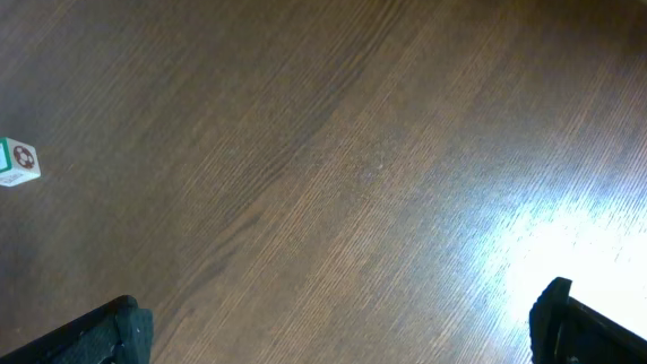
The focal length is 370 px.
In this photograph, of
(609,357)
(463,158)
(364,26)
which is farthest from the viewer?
(364,26)

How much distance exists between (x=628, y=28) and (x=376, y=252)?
0.32 meters

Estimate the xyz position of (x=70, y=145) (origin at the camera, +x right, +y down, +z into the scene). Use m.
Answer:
(-0.233, -0.034, 0.336)

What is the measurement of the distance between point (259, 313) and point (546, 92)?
0.33 meters

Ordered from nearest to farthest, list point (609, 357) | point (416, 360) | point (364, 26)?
point (609, 357) < point (416, 360) < point (364, 26)

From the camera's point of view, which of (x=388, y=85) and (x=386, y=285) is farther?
(x=388, y=85)

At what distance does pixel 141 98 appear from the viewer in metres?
0.34

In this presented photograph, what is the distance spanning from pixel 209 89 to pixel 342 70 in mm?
125

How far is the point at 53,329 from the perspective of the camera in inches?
12.10

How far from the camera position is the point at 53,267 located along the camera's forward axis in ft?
1.04

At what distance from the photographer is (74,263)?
12.47 inches

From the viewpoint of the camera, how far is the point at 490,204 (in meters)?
0.32

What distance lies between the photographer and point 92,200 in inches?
12.84

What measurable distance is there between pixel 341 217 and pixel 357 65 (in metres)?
0.14

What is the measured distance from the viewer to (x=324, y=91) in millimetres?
342

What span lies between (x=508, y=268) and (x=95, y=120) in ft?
1.29

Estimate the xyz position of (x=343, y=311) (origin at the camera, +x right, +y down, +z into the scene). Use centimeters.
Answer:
(1.7, 10.9, 30.8)

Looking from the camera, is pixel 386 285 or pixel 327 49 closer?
pixel 386 285

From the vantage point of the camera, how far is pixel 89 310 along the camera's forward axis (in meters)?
0.31

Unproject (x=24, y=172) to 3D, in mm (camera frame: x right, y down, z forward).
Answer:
(-258, -8, 313)

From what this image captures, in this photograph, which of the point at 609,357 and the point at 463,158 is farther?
the point at 463,158

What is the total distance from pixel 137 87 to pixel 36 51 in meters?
0.11

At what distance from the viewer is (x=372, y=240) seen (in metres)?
0.32
